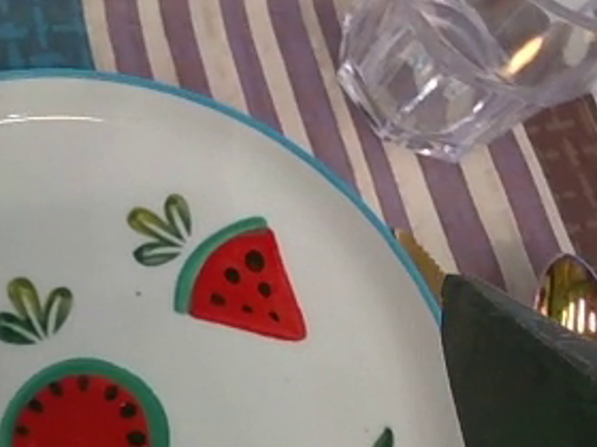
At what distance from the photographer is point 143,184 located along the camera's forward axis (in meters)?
0.231

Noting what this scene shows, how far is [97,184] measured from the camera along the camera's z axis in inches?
8.90

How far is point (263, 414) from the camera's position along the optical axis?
22.1cm

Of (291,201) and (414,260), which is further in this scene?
(414,260)

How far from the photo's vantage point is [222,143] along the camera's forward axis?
0.235 meters

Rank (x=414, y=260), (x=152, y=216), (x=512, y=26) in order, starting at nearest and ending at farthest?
(x=512, y=26) → (x=152, y=216) → (x=414, y=260)

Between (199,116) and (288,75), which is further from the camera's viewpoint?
(288,75)

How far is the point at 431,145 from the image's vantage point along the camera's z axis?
0.272 m

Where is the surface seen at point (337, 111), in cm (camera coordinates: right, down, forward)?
(1.2, -3.7, 27.2)

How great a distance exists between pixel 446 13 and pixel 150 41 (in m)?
0.094

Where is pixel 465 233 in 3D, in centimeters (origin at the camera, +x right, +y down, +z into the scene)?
(5.2, 0.3, 27.2)

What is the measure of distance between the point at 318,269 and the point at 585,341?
12.6 cm

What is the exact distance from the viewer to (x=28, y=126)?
22.1 cm

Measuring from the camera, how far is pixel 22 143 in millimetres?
220

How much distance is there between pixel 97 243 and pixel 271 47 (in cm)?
9.3

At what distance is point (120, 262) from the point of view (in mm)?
222

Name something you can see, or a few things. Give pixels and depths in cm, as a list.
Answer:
- plate (137, 303): 22.0 cm
- gold spoon (576, 299): 25.2 cm

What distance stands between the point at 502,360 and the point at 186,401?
0.110 m
